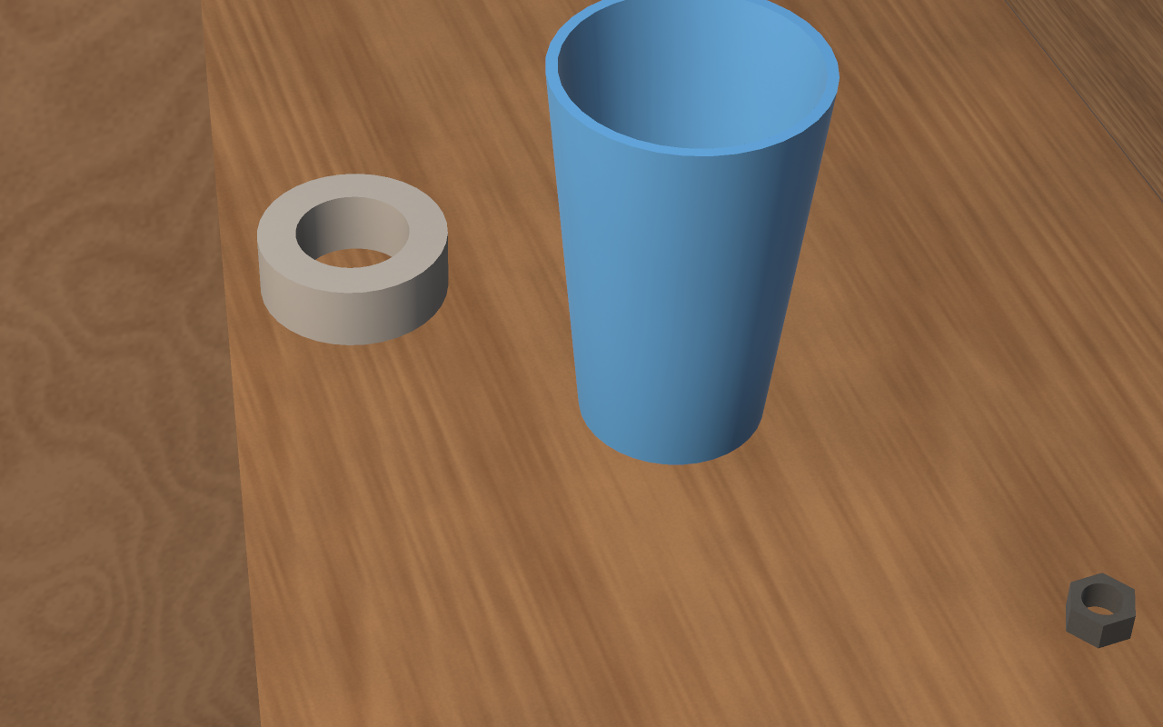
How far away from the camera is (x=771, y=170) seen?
64.1 cm

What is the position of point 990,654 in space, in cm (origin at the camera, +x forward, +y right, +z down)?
(66.4, 10.2, 7.2)

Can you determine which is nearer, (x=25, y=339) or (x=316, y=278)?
(x=25, y=339)

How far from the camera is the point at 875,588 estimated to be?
0.680m

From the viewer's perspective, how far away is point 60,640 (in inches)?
22.04

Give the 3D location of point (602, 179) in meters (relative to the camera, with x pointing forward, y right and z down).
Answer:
(0.647, 0.005, -0.045)

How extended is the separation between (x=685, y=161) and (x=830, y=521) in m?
0.118

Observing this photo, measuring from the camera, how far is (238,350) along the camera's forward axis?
29.24 inches

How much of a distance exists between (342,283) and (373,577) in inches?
3.79

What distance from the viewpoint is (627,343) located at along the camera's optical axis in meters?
0.683

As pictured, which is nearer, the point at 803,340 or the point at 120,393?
the point at 120,393

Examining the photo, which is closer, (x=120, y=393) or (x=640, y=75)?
(x=120, y=393)

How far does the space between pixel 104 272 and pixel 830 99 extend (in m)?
0.213

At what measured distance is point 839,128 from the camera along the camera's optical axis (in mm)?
827

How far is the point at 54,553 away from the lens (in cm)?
54.4

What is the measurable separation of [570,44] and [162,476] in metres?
0.181

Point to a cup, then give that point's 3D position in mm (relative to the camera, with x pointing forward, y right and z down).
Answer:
[683, 218], at (646, 25, -35)

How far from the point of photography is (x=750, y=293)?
671 millimetres
